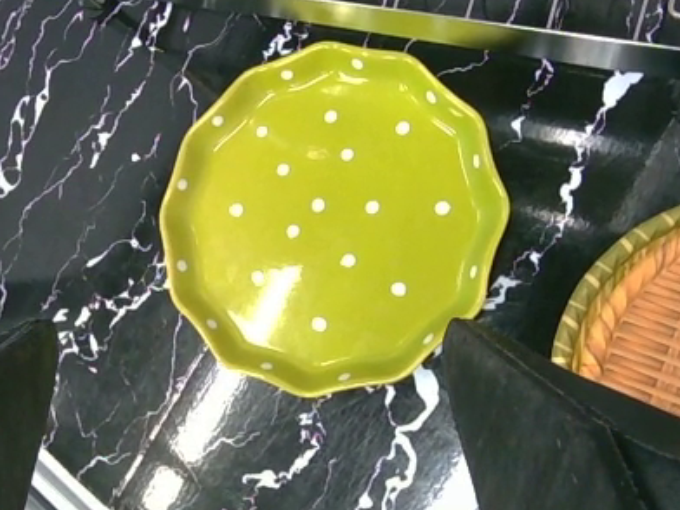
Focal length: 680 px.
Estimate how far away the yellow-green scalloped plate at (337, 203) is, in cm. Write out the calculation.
Real size ≈ 18.9 cm
Edges: (203, 334), (461, 102)
Size in pixels = √((461 - 203)² + (334 - 102)²) = 347 px
Depth = focal length × real size / size in pixels = 680 × 18.9 / 347 = 37.0 cm
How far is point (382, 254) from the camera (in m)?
0.37
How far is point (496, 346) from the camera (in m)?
0.12
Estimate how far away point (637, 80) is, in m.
0.34
